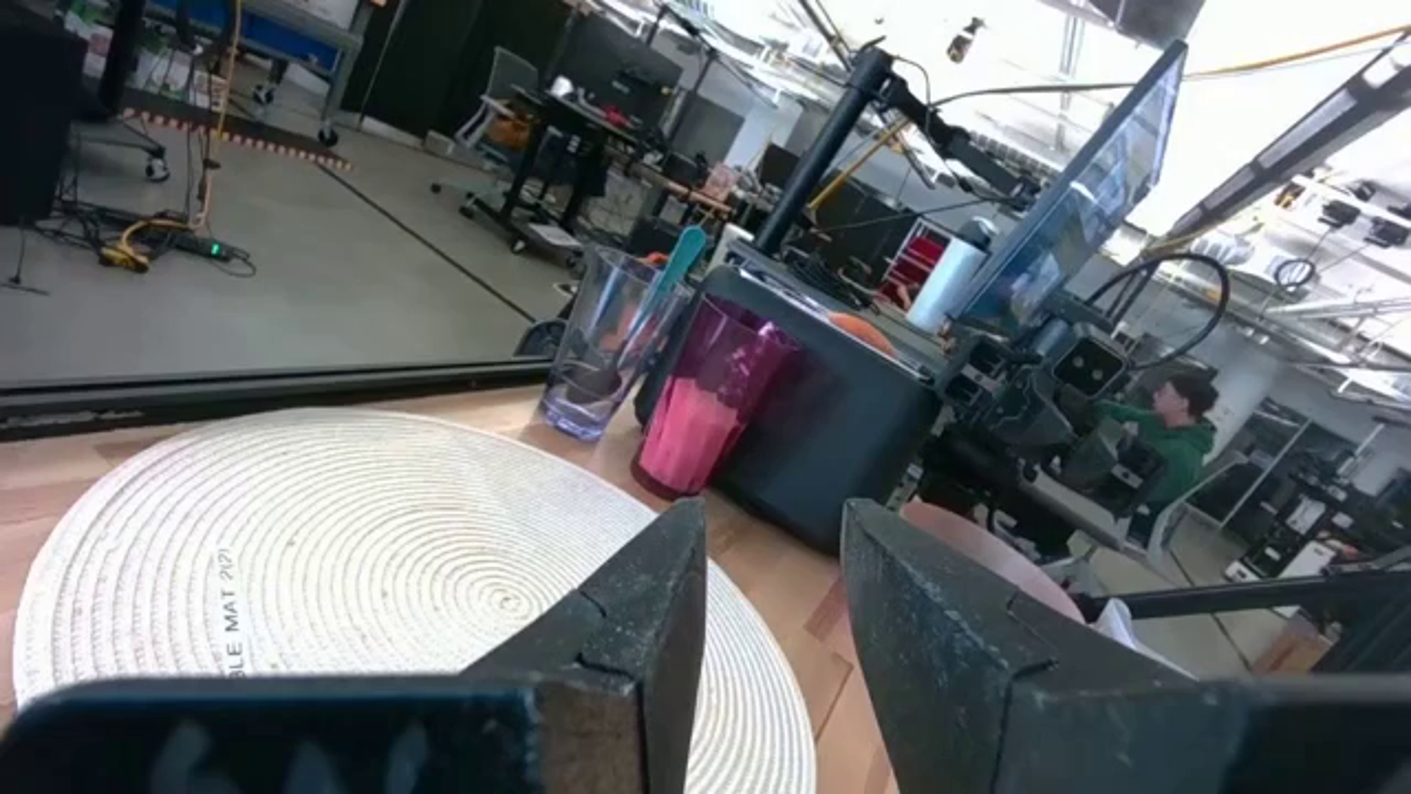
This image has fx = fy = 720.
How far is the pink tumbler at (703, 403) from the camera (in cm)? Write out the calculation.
True size ≈ 7.3 cm
Edges: (664, 385), (745, 423)
Size in the image = sqrt((745 - 664)^2 + (423 - 385)^2) = 89 px
Depth = focal length * true size / size in the image = 720 * 7.3 / 89 = 59.1 cm
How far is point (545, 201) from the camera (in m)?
4.714
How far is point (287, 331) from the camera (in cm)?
223.4
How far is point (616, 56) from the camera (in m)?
4.510
